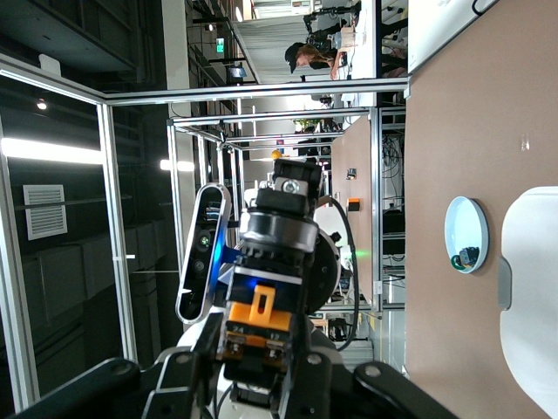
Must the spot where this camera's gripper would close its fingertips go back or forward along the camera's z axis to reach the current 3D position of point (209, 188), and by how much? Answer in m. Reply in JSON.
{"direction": "forward", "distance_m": 0.112}

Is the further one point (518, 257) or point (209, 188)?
point (518, 257)

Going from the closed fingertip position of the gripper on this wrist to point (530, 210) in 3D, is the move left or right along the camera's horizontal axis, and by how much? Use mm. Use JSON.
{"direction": "right", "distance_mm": 284}

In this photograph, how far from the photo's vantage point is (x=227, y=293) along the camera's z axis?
0.464 ft

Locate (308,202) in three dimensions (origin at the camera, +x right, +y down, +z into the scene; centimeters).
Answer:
(1.2, -0.4, 14.9)

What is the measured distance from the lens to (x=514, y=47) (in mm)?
631

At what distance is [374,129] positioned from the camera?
6.401 feet

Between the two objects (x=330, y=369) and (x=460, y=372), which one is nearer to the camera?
(x=330, y=369)

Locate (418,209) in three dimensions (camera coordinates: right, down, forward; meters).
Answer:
(0.483, -0.003, 1.188)

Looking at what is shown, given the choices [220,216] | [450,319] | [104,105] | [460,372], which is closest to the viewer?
[220,216]

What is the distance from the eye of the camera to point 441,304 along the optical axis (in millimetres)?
996

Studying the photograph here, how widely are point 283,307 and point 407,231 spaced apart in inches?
50.02

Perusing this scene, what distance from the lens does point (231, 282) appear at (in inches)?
5.56

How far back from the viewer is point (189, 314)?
0.255 m

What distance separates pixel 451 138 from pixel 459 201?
19.0 cm

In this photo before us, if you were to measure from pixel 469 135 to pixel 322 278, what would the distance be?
0.744 metres

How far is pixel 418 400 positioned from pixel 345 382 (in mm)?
24

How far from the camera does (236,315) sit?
133 mm

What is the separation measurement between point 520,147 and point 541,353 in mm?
411

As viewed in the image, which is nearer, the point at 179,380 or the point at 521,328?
the point at 179,380

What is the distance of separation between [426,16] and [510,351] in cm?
102.6

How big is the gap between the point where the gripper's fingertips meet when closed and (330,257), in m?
0.093

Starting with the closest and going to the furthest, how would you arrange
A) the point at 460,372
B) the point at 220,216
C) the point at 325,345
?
the point at 325,345
the point at 220,216
the point at 460,372

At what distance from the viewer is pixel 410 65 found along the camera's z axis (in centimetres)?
122.1

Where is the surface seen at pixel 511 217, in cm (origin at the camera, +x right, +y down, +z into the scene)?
(27.5, 0.8, 40.0)

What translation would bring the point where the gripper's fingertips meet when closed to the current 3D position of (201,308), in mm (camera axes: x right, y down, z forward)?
(-50, 15, 93)

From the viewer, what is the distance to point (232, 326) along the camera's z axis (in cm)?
13.1
